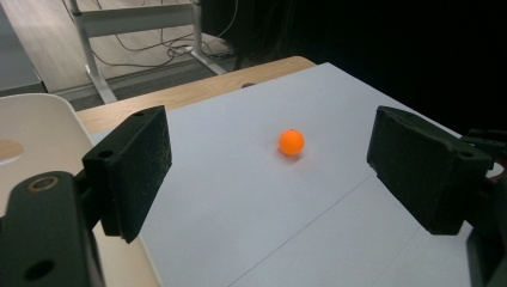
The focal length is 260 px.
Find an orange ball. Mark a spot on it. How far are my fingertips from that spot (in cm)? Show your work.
Where the fingertips would meet: pixel (264, 132), depth ≈ 10.8 cm
Orange ball: pixel (291, 141), depth ≈ 39.3 cm
Forward = object depth − fingertip depth = 39.3 − 10.8 = 28.5 cm
Right of the fingertips ≈ 5.2 cm
Down from the fingertips ≈ 0.2 cm
Distance = √(forward² + right² + down²) = √(28.5² + 5.2² + 0.2²) = 29.0 cm
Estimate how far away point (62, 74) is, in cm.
171.1
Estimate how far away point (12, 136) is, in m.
0.227
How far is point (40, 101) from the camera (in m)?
0.221
